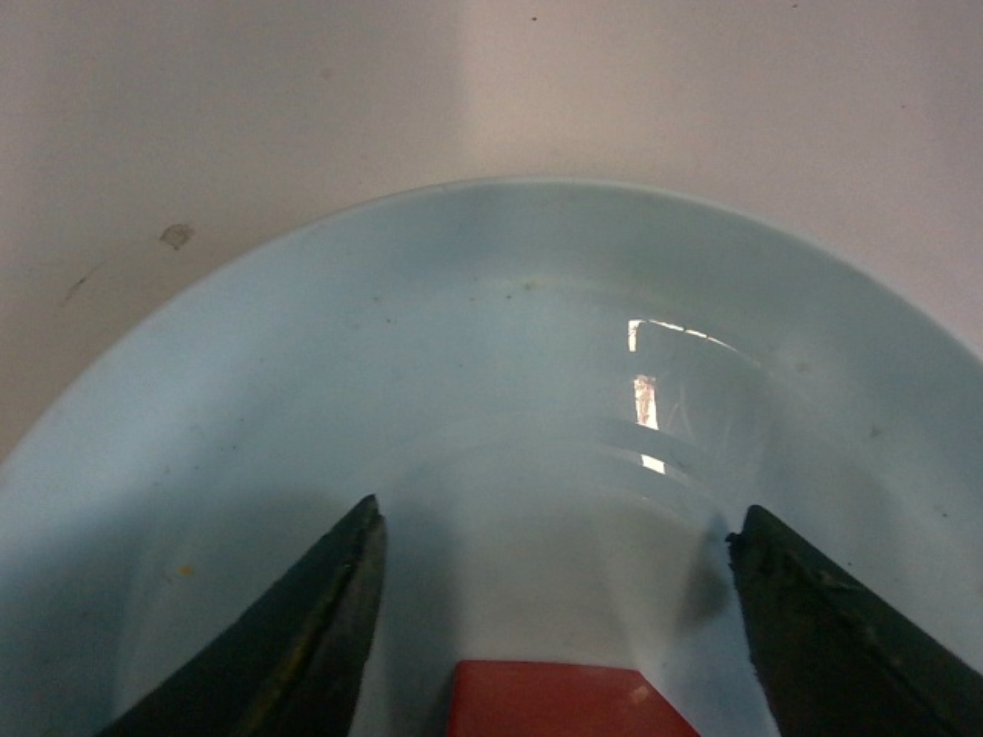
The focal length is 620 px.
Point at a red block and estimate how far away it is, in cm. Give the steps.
Location: (561, 699)
Opposite edges: (450, 698), (662, 698)
Size in pixels = 662 - 450 = 212 px
Physical size ≈ 3.4 cm
Distance from the camera = focal length · physical size / size in pixels = 620 · 3.4 / 212 = 9.9 cm
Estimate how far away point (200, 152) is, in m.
0.12
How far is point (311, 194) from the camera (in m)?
0.12
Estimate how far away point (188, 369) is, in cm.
9.7
